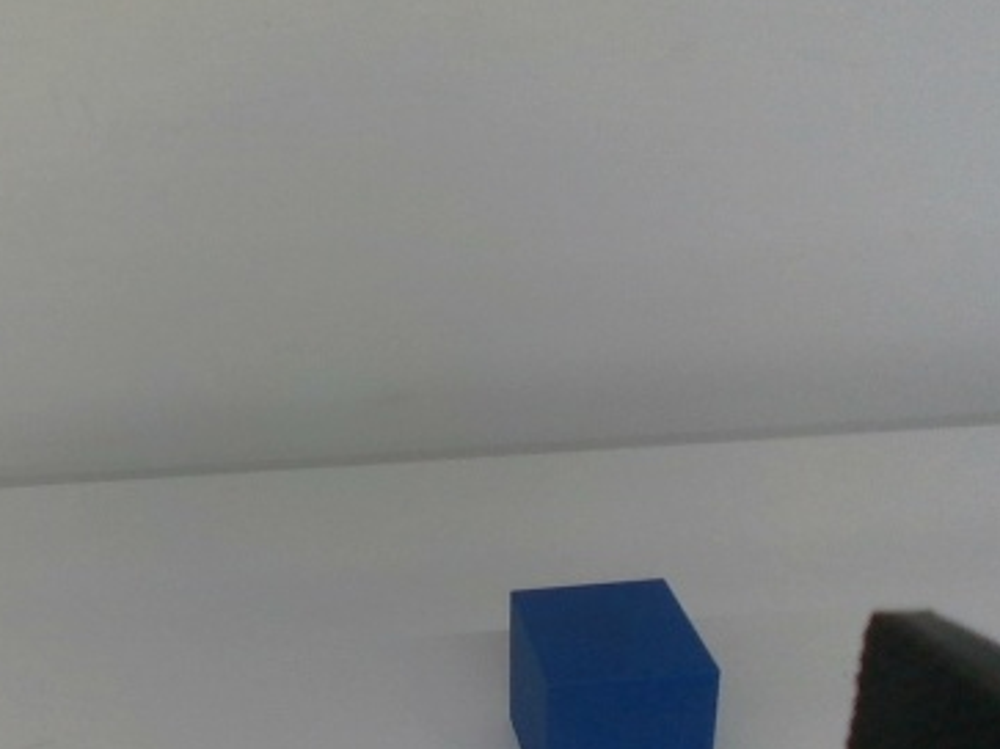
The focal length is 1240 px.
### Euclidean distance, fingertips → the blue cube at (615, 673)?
25.2 cm

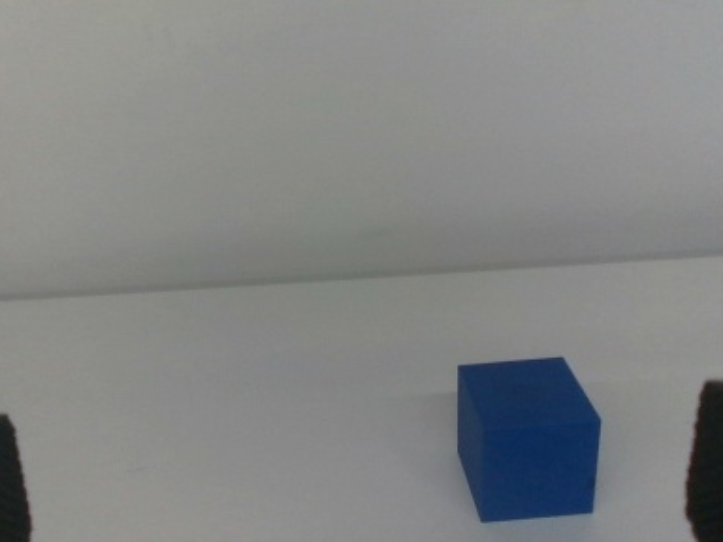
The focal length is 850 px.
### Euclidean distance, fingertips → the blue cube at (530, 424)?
25.1 cm

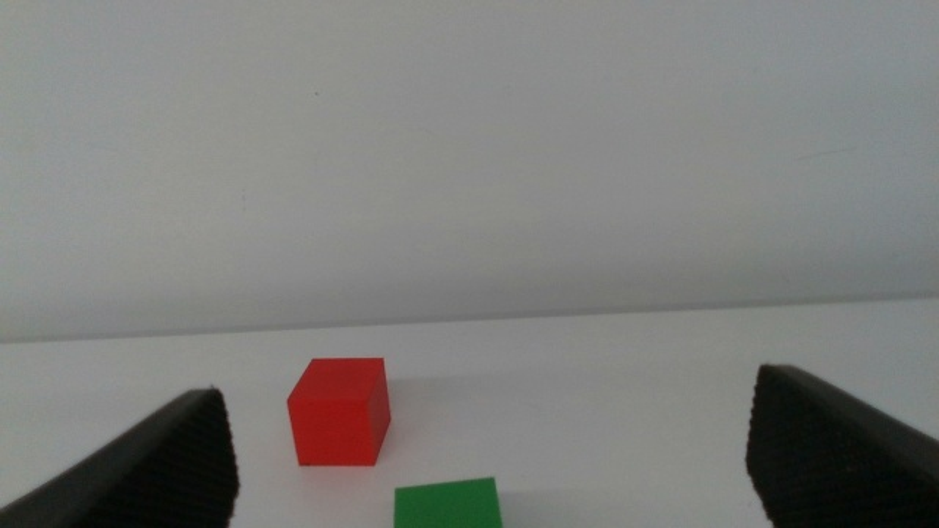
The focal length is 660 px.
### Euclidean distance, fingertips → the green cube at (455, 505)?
19.9 cm

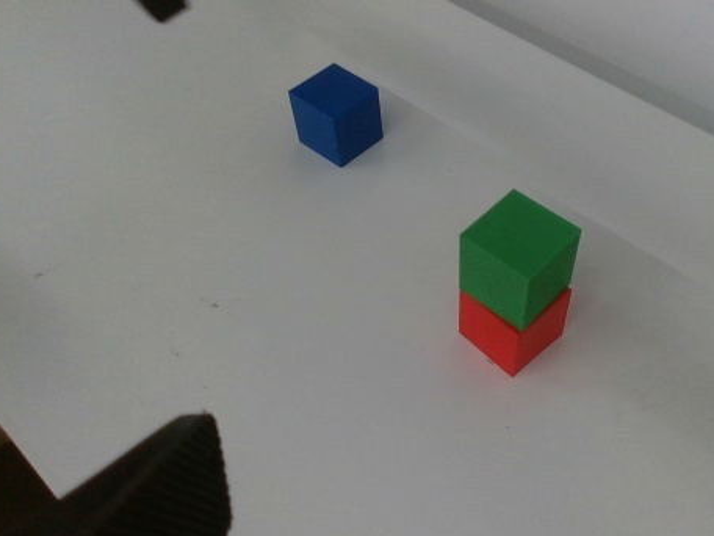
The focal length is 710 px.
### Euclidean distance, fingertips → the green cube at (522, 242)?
27.5 cm

